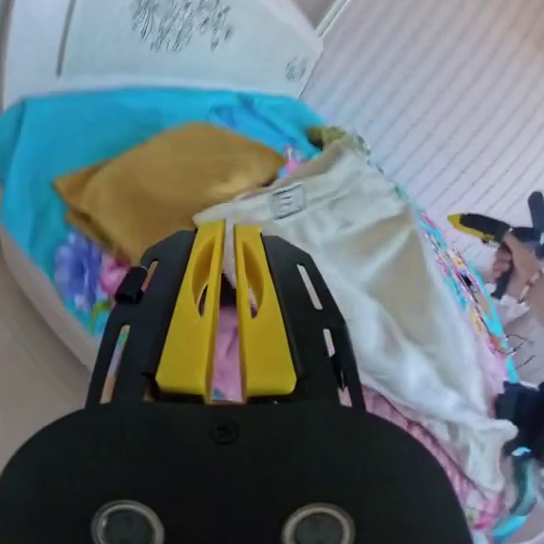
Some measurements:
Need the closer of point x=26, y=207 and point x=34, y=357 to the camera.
Looks like point x=26, y=207.

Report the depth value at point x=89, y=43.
About 41.5 cm.

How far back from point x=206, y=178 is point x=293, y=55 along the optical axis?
I'd say 105.6 cm.

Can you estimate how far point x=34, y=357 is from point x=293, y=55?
Best guess: 230.1 cm.

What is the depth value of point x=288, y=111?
167.0 cm, roughly.

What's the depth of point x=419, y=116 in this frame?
Looks like 204.1 cm.

